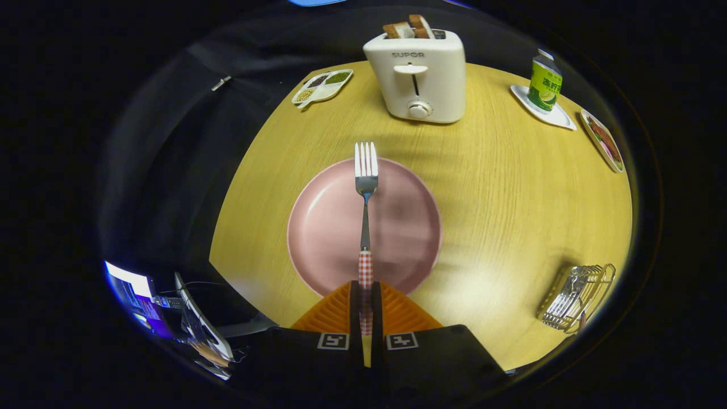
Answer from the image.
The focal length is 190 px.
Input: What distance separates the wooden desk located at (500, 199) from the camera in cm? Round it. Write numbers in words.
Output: nineteen centimetres
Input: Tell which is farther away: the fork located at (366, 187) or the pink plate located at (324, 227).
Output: the pink plate
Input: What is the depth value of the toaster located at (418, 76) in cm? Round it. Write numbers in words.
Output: sixteen centimetres
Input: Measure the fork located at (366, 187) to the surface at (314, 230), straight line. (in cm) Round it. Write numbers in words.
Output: twelve centimetres
